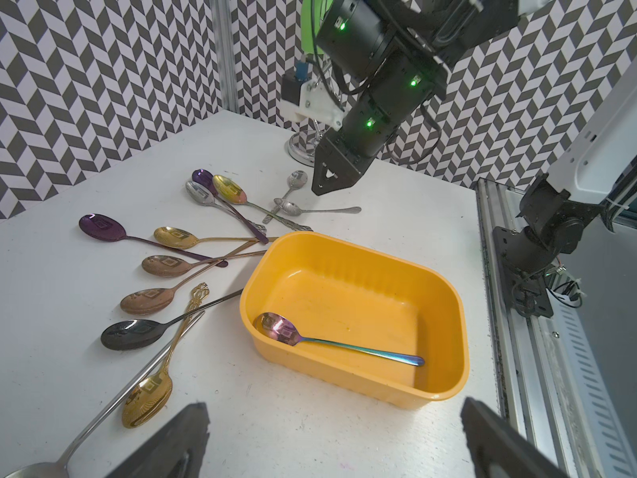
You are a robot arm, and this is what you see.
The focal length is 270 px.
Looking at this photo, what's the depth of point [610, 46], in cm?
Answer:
about 49.9 cm
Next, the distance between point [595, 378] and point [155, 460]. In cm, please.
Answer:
about 50.0 cm
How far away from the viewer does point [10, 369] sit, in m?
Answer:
about 0.260 m
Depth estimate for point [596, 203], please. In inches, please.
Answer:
about 13.6 in
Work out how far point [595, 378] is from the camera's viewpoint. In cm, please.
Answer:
about 33.6 cm
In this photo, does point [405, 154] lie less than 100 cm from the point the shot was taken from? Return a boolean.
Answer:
true
